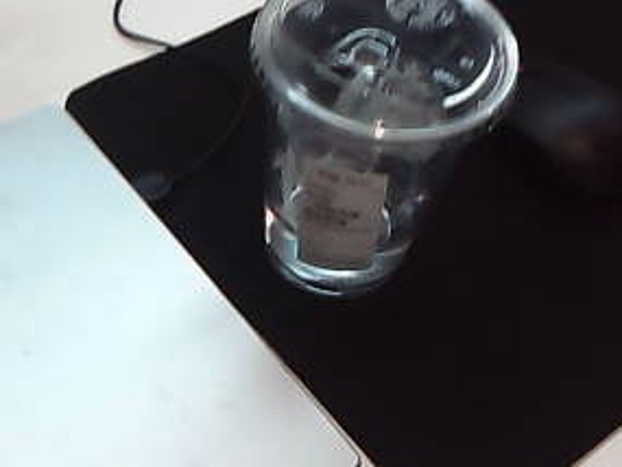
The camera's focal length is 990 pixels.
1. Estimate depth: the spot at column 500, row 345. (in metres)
The depth is 0.442 m.
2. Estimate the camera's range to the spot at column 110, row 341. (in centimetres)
It's about 39.4 cm away.
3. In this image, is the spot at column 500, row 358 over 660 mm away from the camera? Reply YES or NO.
NO
